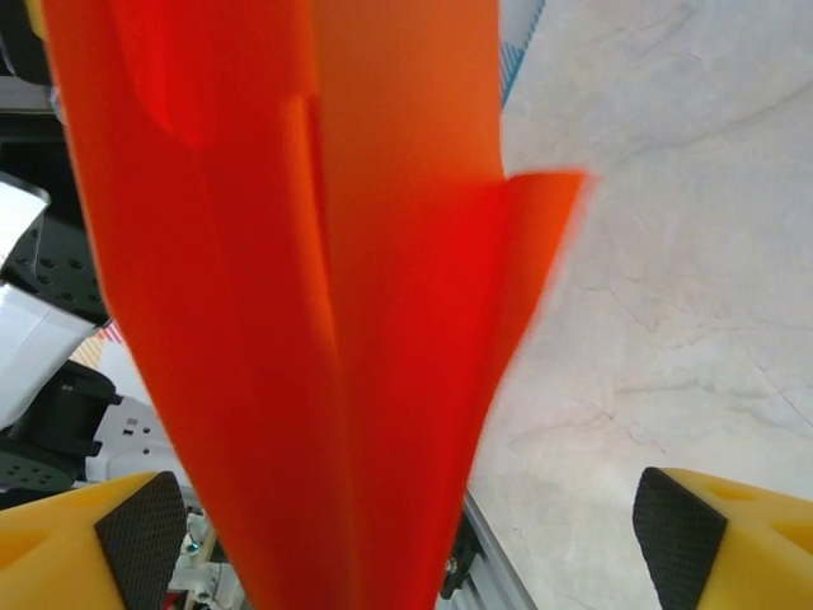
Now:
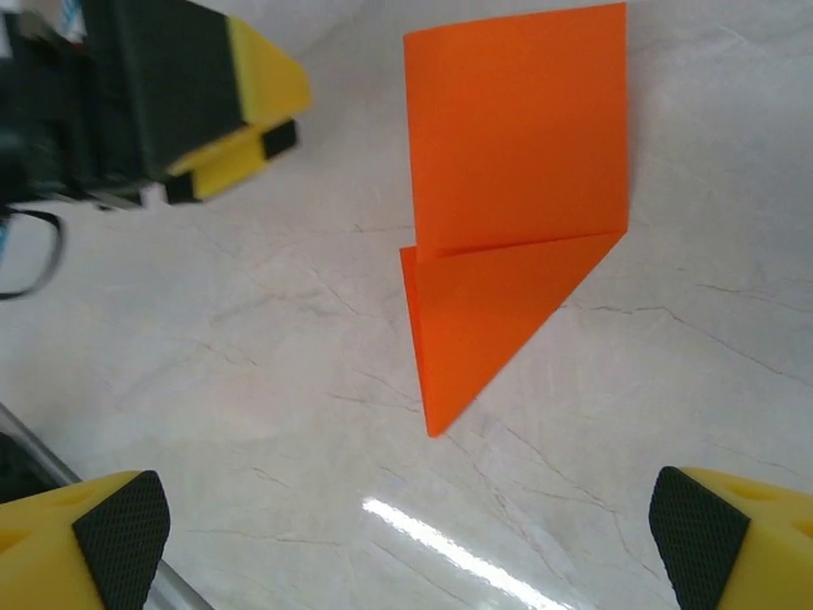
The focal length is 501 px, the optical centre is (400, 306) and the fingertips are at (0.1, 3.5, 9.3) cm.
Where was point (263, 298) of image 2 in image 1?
[682, 383]
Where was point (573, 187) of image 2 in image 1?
out of view
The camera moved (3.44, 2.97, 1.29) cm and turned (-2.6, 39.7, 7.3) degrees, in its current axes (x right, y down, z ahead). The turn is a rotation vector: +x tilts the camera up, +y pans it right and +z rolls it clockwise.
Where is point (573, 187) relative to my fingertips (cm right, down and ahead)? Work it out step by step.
Same point in image 1: out of view, so can't triangulate
Depth ≈ 22.3 cm
Right of the camera = (x - centre x) × depth / focal length = (573 - 400) × 22.3 / 501 = 7.7 cm
Down from the camera = (y - centre y) × depth / focal length = (187 - 306) × 22.3 / 501 = -5.3 cm
Offset = (right, down, depth) - fingertips = (7.7, -5.3, 22.3) - (0.1, 3.5, 9.3) = (7.6, -8.8, 13.0) cm
Would the fingertips close on that exact spot? no
